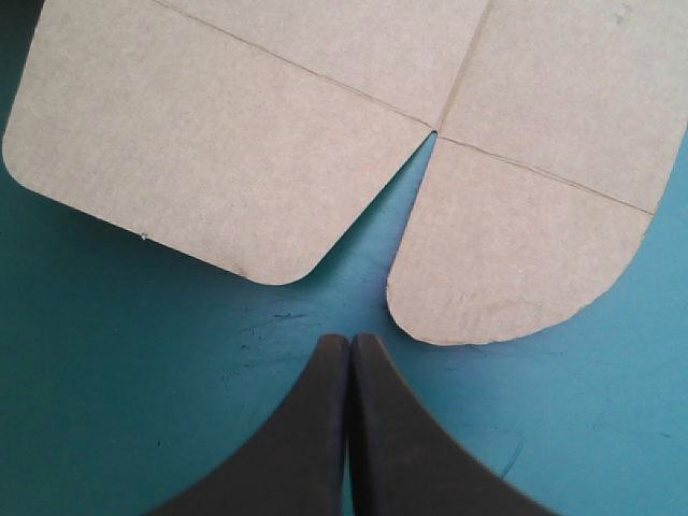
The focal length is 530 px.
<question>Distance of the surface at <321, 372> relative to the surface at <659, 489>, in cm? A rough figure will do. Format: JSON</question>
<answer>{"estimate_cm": 19}</answer>
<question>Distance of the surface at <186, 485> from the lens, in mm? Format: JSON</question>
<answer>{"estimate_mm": 226}</answer>
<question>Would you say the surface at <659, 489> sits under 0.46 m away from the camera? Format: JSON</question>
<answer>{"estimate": true}</answer>
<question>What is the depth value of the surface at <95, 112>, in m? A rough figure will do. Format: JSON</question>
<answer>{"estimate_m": 0.23}</answer>
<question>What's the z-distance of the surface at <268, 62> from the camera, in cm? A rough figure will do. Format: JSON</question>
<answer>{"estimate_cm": 24}</answer>
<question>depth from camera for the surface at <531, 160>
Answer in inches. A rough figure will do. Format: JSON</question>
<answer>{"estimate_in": 9}</answer>
